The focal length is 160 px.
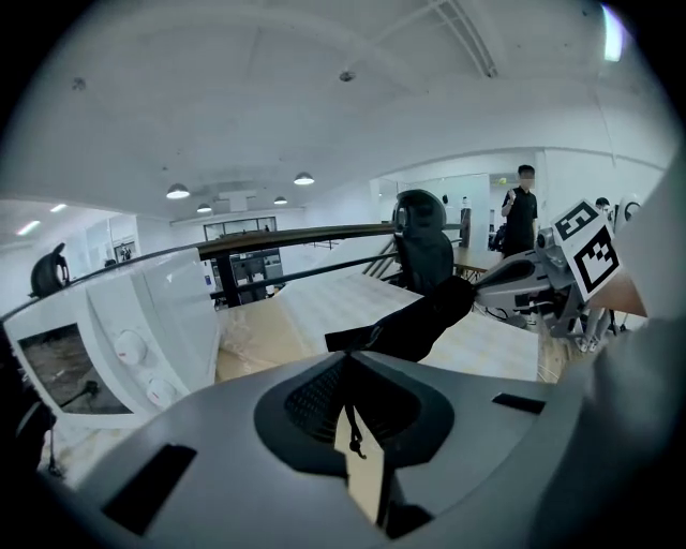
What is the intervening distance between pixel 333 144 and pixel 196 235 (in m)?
5.585

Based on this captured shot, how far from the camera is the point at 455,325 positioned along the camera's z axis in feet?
1.266

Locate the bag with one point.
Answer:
(413, 322)

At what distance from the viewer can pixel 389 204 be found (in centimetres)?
475.3

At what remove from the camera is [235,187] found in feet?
14.422

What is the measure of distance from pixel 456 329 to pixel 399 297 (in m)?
0.242

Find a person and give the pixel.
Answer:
[521,209]

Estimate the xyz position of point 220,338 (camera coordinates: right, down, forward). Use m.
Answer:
(-0.348, 0.184, 0.374)

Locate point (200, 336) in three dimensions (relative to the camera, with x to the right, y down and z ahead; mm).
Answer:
(-275, 122, 241)

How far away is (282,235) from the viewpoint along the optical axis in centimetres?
71.3

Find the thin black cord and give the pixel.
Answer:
(349, 424)

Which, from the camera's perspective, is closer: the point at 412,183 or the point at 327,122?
the point at 327,122

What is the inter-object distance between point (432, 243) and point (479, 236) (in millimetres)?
4621

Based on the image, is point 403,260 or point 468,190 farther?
point 468,190

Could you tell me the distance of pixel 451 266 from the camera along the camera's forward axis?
44.1cm

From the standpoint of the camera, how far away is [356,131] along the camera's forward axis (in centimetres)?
304.9

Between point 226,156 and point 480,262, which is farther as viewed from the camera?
point 226,156

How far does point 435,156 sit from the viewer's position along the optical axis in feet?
7.477

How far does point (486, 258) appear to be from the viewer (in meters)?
1.130

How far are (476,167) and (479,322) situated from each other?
469.5 cm
